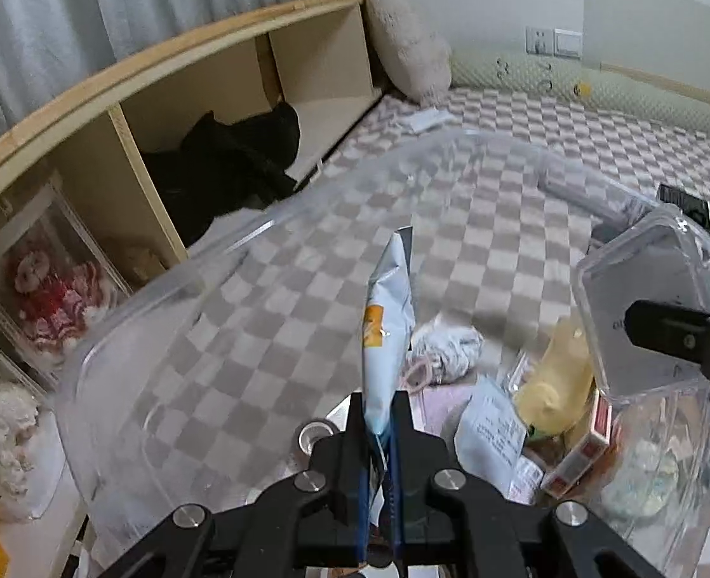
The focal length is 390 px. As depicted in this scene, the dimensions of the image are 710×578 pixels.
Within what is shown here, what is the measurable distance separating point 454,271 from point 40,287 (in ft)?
1.696

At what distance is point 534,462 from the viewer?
251 millimetres

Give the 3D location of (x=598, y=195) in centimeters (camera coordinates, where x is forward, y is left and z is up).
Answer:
(27.5, -20.3, 8.1)

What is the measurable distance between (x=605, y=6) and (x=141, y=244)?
4.158ft

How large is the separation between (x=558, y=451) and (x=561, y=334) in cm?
10.8

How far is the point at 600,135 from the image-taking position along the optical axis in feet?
2.415

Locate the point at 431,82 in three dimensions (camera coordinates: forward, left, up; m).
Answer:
(0.849, -0.181, 0.508)

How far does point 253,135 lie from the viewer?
0.599 meters

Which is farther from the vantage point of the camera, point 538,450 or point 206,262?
point 538,450

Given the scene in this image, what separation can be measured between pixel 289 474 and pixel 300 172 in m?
0.496

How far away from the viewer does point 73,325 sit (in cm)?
36.5

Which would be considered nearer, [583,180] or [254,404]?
[583,180]

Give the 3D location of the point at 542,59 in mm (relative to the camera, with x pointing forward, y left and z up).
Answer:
(878, -519, 661)

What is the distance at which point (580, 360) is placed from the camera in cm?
30.3

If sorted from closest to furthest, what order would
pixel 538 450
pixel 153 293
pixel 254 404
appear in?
pixel 153 293
pixel 538 450
pixel 254 404

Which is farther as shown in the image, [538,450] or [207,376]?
[207,376]

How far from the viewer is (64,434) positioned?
128 mm

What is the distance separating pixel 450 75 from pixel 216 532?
1094 mm

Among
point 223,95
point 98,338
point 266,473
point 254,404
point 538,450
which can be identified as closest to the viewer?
point 98,338

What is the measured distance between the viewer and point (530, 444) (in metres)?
0.281

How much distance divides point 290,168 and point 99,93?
0.412 m

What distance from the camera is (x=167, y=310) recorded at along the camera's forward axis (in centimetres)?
18.8

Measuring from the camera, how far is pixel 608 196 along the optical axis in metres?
0.269
